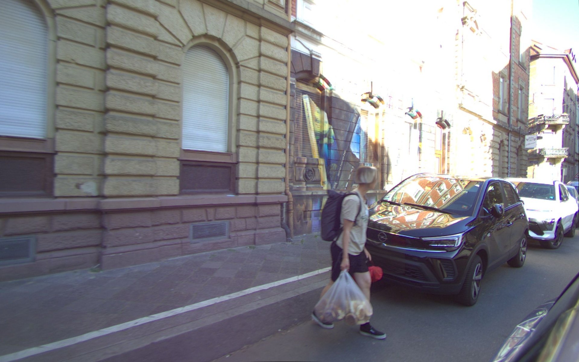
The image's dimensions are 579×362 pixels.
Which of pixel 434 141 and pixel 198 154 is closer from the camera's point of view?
pixel 198 154

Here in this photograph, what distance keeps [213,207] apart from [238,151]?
46.3 inches

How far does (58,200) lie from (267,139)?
3601 mm

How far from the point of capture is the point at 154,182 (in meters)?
4.78

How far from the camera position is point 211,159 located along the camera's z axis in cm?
560

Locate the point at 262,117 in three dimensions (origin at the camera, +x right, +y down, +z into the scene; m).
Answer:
(-0.48, -1.19, 6.16)

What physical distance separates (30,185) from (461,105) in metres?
14.7

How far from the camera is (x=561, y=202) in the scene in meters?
7.25

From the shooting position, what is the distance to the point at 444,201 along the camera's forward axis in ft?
13.8

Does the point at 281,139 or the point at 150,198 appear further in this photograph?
the point at 281,139

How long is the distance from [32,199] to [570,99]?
159 ft

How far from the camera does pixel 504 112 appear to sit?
17.9 meters

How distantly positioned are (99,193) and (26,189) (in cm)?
86

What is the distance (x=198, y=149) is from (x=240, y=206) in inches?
52.2

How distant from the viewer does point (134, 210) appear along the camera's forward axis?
182 inches

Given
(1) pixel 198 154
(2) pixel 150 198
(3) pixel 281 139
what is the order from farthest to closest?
(3) pixel 281 139
(1) pixel 198 154
(2) pixel 150 198

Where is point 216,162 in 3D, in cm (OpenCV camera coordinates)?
(-133, -28, 571)

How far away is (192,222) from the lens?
5.28 metres

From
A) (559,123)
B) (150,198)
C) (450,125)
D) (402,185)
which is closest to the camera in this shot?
(150,198)

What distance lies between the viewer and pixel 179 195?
5254mm

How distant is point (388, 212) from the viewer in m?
4.08

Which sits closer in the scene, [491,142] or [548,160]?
[491,142]

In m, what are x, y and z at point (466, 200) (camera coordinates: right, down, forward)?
(2.52, 0.31, 4.18)
